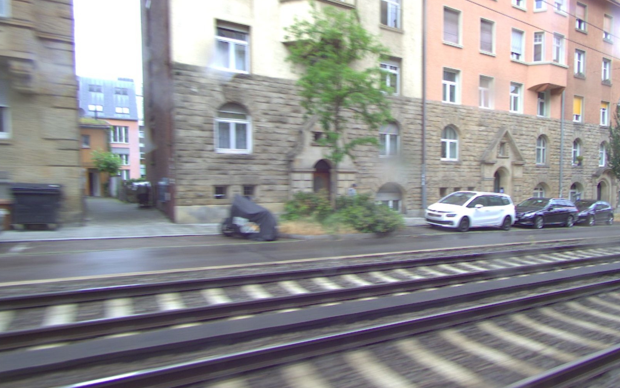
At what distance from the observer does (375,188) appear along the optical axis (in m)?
20.0

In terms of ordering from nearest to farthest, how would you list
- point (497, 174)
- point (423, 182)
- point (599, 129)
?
point (423, 182), point (497, 174), point (599, 129)

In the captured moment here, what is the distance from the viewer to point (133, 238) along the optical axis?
11536 millimetres

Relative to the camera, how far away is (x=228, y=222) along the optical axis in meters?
12.1

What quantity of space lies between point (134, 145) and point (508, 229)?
53.8 meters

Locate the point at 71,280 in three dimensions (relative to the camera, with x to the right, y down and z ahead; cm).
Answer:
(-417, 145, 673)

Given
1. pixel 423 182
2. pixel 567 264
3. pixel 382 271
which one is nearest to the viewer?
pixel 382 271

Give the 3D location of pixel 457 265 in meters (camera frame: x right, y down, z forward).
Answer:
(3.41, 1.58, 8.59)

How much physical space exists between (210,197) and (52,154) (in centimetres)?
536

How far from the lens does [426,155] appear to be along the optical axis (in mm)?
21102

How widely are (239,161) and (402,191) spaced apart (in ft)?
30.6

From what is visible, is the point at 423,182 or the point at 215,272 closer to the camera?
the point at 215,272

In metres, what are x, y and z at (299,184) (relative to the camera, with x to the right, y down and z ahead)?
(-0.47, -0.39, 17.14)

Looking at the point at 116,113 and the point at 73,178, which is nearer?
the point at 73,178

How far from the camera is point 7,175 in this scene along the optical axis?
40.6 ft

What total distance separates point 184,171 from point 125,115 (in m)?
47.4

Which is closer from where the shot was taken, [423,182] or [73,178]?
[73,178]

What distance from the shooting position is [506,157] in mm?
24483

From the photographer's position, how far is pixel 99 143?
3374 cm

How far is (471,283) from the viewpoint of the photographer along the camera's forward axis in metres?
6.81

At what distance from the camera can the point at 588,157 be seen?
97.1ft

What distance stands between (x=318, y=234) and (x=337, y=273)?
4.98 m

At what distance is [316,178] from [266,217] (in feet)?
26.6
